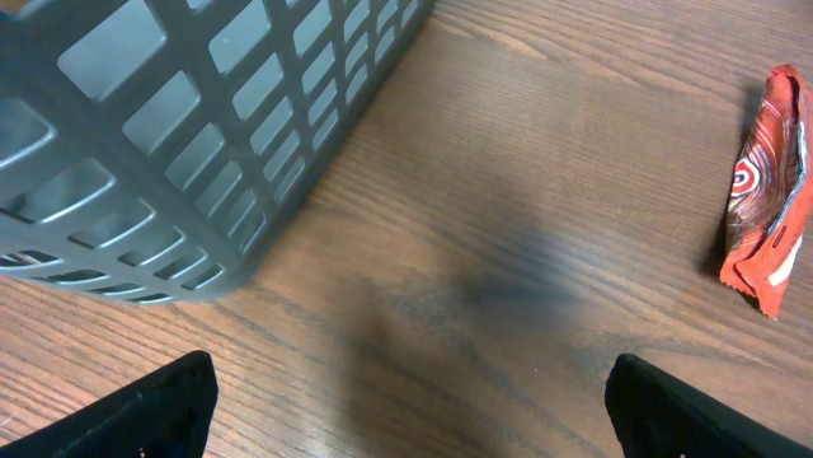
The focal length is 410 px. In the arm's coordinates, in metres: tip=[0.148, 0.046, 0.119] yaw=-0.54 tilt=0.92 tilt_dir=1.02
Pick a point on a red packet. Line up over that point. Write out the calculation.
Red packet: at (771, 188)
Spot straight below the gripper: (401, 407)
Offset right in the picture ≈ 0.212 m
Offset up in the picture ≈ 0.118 m
Picture right, in the arm's axes = (cos(yaw), sin(yaw)) = (cos(-0.54), sin(-0.54)) = (0.858, -0.514)
Picture up, in the arm's axes = (-sin(yaw), cos(yaw)) = (0.514, 0.858)
Move = offset right × picture right + offset up × picture up = 0.212 × (0.858, -0.514) + 0.118 × (0.514, 0.858) = (0.243, -0.008) m
Goal = tip + move = (0.148, 0.046) + (0.243, -0.008) = (0.391, 0.038) m
Length of the move = √(0.243² + (-0.008)²) = 0.243 m
Lined up already (within 0.02 m)? 0.243 ≥ 0.02, so no
